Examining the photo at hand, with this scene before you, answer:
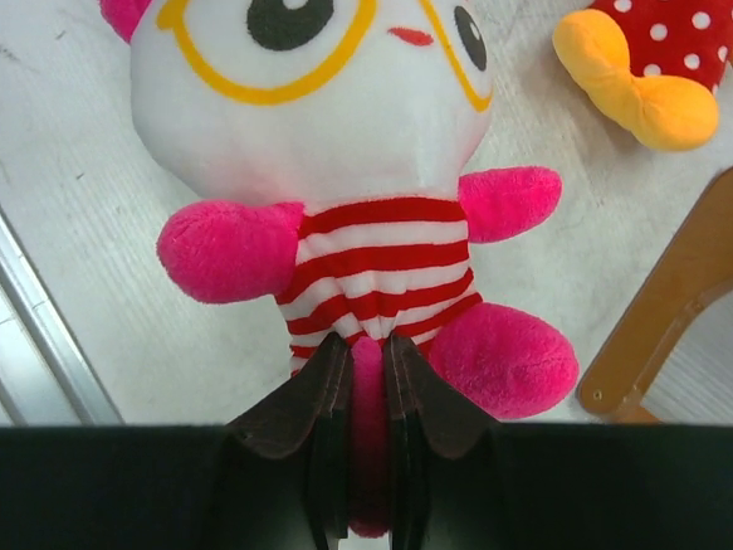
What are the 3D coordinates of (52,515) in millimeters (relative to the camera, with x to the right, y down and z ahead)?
(-19, 15, 30)

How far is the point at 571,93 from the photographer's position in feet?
1.00

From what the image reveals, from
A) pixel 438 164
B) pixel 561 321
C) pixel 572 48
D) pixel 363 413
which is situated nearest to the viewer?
pixel 363 413

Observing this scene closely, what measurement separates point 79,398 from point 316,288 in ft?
0.67

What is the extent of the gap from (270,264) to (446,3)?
3.49 inches

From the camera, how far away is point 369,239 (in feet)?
0.42

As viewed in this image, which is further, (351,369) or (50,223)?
(50,223)

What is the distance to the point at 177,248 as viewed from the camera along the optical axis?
11.4 centimetres

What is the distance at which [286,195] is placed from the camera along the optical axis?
0.430ft

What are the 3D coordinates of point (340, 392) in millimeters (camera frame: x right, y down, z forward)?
(-5, 23, 96)

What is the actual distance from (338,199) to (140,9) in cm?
8.5

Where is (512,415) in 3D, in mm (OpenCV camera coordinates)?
(41, 40, 138)

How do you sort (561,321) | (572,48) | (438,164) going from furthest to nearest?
(561,321), (572,48), (438,164)

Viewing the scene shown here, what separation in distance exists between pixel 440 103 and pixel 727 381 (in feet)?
1.10

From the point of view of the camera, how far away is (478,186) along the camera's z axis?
16.0 centimetres

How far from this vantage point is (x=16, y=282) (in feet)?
0.84

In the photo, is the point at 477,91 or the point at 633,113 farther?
the point at 633,113

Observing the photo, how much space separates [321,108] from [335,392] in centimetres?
6.9

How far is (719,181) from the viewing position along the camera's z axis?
1.046ft

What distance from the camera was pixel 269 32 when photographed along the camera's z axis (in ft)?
0.40

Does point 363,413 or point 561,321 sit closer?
point 363,413

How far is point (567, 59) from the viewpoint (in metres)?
0.26

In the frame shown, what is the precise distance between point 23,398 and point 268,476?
28.1 centimetres
